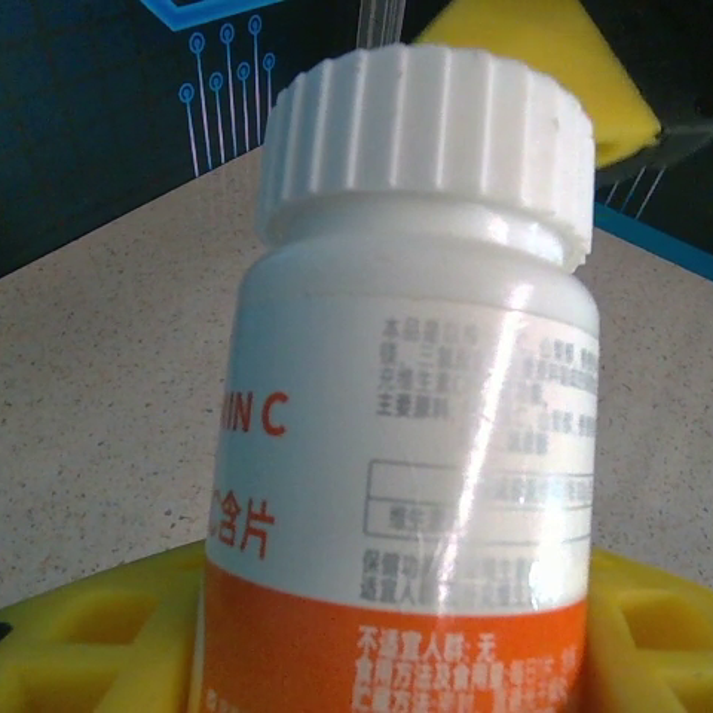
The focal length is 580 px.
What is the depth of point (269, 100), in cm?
61.9
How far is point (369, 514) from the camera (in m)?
0.049
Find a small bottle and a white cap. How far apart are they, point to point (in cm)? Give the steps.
Small bottle: at (400, 528), depth ≈ 4.9 cm
White cap: at (456, 125), depth ≈ 5.2 cm
Gap in the image plane ≈ 3.6 cm
Depth gap = 5.2 − 4.9 = 0.3 cm
Distance = √(gap in the image plane² + depth gap²) = √(3.6² + 0.3²) = 3.6 cm
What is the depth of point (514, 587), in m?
0.051
